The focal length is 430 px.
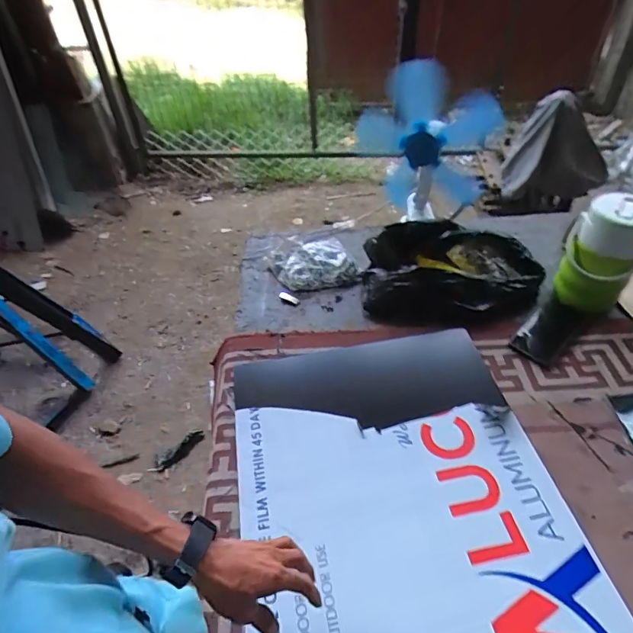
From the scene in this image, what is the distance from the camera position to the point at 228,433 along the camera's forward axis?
70.3 centimetres

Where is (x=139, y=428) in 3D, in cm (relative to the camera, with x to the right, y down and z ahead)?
(-66.4, 42.3, 160.9)

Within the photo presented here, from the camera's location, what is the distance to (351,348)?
823mm

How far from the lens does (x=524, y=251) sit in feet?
2.888

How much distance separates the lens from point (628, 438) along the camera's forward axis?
658 mm

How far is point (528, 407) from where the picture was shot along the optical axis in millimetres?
713

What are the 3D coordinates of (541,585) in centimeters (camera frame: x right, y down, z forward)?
(27.8, 33.3, 53.1)

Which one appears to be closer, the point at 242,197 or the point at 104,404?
the point at 104,404

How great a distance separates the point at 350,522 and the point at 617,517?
1.195ft

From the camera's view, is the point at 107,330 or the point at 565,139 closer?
the point at 565,139

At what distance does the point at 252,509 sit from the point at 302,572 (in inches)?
6.88

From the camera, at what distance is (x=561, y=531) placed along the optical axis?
573 millimetres

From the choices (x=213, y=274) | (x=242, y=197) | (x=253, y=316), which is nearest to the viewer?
(x=253, y=316)

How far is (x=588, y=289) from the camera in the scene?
0.836 meters

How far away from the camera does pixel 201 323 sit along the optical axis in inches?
77.88

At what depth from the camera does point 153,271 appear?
2286mm

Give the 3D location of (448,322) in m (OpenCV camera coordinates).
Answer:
(0.261, 0.011, 0.846)

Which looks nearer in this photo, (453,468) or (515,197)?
(453,468)

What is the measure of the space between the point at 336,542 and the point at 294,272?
1.805ft

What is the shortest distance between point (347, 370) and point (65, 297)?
1966mm

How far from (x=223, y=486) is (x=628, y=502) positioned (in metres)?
0.578

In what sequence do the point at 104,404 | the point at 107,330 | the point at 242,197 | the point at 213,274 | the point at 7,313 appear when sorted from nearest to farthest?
the point at 7,313
the point at 104,404
the point at 107,330
the point at 213,274
the point at 242,197

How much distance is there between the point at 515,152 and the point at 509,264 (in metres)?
0.640
